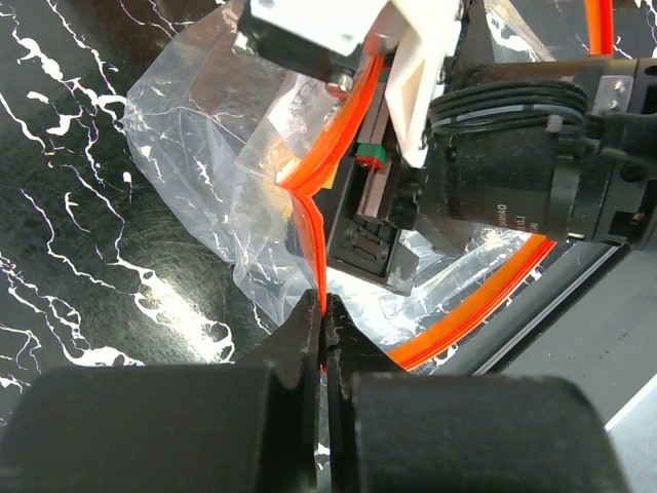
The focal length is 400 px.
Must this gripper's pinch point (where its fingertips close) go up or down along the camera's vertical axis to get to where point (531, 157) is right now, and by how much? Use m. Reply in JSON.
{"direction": "up", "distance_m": 0.047}

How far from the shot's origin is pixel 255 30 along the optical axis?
8.7cm

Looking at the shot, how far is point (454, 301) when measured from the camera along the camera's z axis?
326mm

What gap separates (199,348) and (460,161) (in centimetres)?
22.3

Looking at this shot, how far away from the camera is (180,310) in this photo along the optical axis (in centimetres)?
27.5

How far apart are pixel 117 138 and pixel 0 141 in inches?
2.57

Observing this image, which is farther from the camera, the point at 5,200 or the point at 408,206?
the point at 5,200

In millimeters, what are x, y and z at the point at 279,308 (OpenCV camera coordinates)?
(-36, 42, 290)

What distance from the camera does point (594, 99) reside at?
0.111 m

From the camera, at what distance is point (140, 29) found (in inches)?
9.98

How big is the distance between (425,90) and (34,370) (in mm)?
288

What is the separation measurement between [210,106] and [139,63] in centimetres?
5.1

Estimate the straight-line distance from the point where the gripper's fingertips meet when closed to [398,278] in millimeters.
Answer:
42

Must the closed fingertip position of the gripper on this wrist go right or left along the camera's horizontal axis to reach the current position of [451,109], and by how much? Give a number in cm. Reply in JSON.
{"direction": "right", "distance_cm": 4.0}

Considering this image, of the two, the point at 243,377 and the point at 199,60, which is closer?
the point at 243,377

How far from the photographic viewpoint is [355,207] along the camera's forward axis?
0.408 feet

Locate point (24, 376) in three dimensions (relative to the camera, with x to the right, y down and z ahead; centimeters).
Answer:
(-19.7, 8.1, 25.5)

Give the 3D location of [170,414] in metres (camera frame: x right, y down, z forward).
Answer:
(-0.013, 0.013, 0.032)

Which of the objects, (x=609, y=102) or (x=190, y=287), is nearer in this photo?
(x=609, y=102)

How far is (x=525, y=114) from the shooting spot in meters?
0.116

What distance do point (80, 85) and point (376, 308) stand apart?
0.820ft

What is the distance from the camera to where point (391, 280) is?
16.5 centimetres

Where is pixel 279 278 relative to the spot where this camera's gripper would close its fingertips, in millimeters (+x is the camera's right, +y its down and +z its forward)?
(-34, 1, 136)

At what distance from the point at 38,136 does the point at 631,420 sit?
547mm

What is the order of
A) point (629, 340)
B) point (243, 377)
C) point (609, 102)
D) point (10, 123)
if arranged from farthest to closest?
point (629, 340) → point (10, 123) → point (609, 102) → point (243, 377)

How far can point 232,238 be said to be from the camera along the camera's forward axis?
0.279m

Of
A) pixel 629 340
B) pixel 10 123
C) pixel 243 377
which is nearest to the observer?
pixel 243 377
